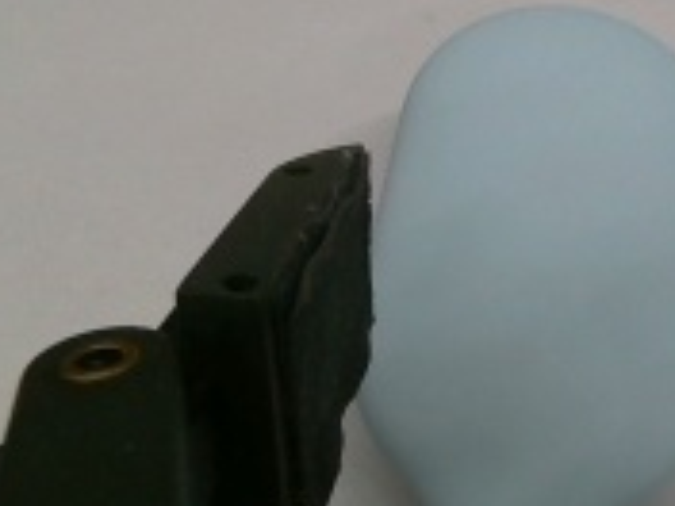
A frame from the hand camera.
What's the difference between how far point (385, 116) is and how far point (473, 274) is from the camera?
about 7.4 centimeters
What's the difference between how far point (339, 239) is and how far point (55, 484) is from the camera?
about 2.8 centimeters
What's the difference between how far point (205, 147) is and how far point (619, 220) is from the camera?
about 7.0 centimeters
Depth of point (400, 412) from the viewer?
about 15.2 centimeters
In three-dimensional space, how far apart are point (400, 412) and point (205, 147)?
about 10.9 centimeters
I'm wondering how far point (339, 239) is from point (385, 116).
about 14.5 centimeters
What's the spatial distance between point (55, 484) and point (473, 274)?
about 10.6 centimeters
